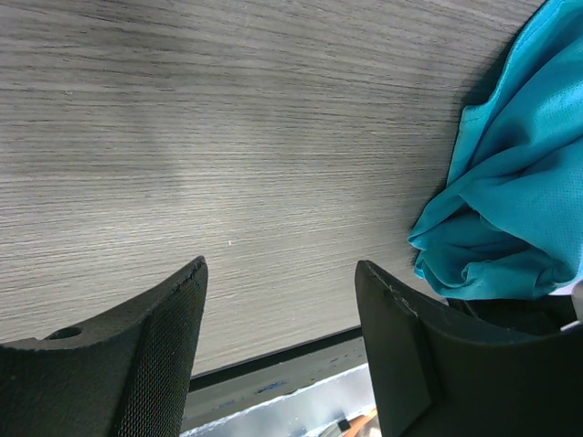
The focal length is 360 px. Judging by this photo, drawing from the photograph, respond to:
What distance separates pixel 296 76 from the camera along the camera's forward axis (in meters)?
0.147

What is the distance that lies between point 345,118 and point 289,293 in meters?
0.153

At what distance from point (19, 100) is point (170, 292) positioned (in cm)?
7.6

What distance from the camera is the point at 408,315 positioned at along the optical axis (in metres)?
0.089

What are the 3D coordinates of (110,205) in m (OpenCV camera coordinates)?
(-0.077, -0.006, 0.152)

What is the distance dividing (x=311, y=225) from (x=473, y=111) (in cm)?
11.6

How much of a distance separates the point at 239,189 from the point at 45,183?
0.080m

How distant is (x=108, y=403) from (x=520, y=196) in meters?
0.231

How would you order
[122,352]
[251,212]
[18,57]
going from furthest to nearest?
1. [251,212]
2. [18,57]
3. [122,352]

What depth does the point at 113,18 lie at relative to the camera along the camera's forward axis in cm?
10.6

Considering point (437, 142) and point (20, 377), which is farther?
point (437, 142)

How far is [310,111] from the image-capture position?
16.3 cm

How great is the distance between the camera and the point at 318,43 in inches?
5.52

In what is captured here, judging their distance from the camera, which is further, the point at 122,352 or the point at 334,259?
the point at 334,259

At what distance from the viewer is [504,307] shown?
231mm

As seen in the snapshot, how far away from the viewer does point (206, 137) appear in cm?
14.9

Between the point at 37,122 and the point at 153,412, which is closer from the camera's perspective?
the point at 153,412

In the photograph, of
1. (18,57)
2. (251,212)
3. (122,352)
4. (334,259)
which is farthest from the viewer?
(334,259)

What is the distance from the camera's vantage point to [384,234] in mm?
279

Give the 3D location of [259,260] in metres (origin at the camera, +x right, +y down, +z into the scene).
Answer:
(-0.020, 0.027, 0.231)

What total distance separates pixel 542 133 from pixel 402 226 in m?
0.112

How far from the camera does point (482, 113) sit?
210 mm

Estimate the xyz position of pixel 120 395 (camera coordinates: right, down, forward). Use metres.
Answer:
(-0.034, 0.035, 0.070)
